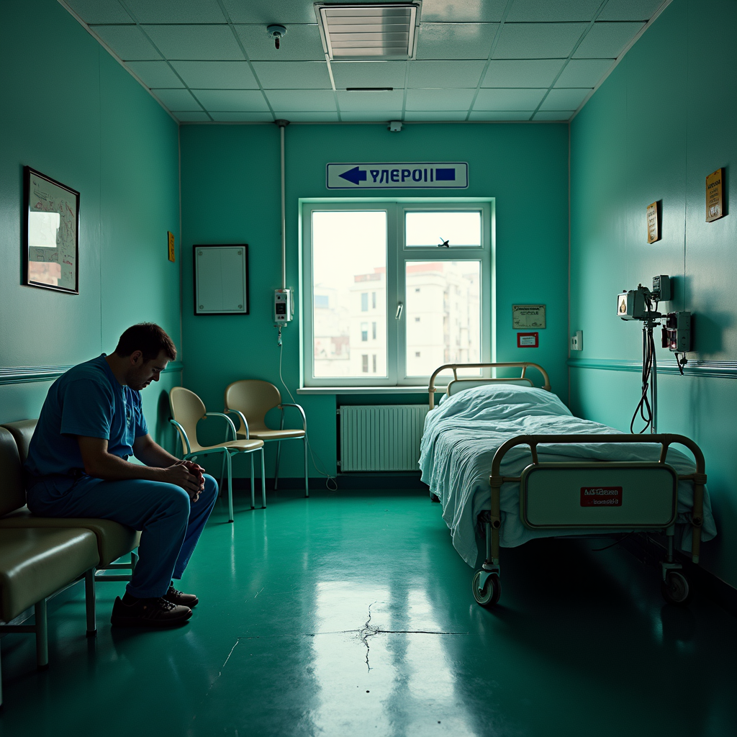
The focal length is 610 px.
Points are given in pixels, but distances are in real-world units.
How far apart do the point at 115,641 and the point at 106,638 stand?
0.18 ft

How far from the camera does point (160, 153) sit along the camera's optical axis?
15.2ft

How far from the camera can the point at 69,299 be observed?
324 centimetres

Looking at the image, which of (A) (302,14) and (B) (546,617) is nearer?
(B) (546,617)

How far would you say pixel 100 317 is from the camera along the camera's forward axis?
3594 mm

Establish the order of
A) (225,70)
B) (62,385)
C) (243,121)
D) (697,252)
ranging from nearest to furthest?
(62,385) → (697,252) → (225,70) → (243,121)

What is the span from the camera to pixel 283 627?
2.45m

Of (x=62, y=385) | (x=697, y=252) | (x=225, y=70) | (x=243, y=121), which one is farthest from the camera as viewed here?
(x=243, y=121)

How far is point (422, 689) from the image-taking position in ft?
6.46

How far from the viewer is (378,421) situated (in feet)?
16.9

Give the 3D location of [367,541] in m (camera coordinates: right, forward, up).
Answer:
(-0.01, 3.64, -1.03)

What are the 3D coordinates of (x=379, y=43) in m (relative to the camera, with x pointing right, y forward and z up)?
(0.07, 3.74, 1.98)

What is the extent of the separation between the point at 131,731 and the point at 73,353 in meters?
2.10

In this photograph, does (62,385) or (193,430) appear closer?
(62,385)

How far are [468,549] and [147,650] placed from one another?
4.28 ft

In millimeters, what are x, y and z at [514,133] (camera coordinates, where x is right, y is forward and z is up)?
(1228, 5148, 1970)

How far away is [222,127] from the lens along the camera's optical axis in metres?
5.12

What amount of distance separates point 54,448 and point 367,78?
3211 millimetres

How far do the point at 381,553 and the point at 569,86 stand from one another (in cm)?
349

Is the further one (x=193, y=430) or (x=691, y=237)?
(x=193, y=430)

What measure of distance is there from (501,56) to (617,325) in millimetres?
1903

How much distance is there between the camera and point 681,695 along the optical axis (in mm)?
1921

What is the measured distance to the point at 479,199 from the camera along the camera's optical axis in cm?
519
